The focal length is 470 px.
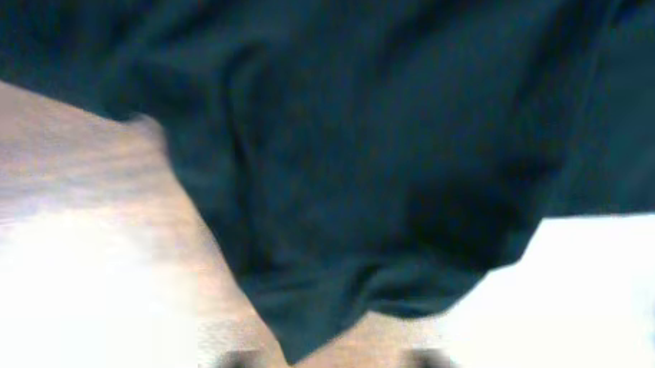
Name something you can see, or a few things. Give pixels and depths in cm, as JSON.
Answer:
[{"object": "garment", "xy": [377, 122], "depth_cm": 27.1}]

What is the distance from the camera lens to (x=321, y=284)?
27.2 centimetres

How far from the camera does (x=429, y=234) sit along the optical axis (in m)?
0.28

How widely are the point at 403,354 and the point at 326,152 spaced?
17.0 centimetres

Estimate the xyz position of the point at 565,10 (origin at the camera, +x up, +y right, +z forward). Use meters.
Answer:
(0.094, 0.130, 0.255)

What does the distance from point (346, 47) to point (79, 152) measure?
161mm

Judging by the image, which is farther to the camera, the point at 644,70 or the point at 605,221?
the point at 605,221

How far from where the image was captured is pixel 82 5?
0.24 meters

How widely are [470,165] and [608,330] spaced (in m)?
0.19

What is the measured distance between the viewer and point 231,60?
25.4cm

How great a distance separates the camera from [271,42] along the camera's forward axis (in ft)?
0.83

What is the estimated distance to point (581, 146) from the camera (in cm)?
28.5

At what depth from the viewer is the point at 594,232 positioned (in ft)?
1.03

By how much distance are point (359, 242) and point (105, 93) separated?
6.38 inches

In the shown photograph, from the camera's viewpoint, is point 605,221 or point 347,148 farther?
point 605,221

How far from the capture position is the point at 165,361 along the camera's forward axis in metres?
0.32

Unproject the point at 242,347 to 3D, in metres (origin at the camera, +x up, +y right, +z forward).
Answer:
(-0.116, -0.060, 0.325)
